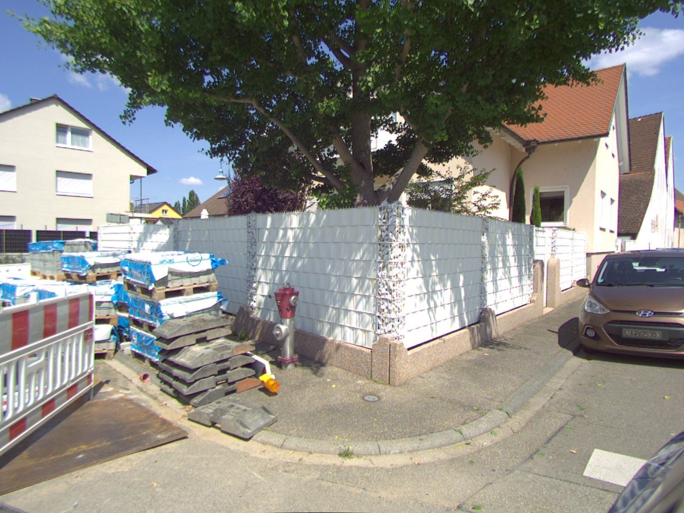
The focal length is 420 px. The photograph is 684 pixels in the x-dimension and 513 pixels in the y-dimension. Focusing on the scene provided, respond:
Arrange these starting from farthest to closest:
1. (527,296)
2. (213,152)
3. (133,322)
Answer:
(527,296)
(213,152)
(133,322)

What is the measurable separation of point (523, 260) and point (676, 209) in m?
41.5

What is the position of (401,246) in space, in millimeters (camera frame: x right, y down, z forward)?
(670, -116, 4838)

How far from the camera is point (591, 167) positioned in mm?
15109

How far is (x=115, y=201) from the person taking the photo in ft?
88.4

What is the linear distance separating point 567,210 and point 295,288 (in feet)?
42.8

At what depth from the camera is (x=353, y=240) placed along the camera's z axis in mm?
5227

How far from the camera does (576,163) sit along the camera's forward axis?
50.4 ft

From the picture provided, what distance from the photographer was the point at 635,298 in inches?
239

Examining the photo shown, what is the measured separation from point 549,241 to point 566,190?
6111 mm

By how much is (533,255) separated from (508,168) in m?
7.82

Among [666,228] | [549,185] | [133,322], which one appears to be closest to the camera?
[133,322]

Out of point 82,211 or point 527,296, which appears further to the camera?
point 82,211

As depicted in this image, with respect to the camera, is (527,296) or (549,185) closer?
(527,296)

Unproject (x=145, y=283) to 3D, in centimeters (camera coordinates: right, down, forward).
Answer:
(-240, 32, 505)

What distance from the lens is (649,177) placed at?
28.5 m

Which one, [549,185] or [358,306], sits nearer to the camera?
[358,306]

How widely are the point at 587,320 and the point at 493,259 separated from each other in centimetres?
160

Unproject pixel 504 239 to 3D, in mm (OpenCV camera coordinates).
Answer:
(2922, -297, 7818)

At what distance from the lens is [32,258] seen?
9.79 metres

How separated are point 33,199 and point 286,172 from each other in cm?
2278

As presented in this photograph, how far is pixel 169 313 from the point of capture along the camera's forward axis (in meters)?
4.89

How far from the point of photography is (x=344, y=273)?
5343 millimetres
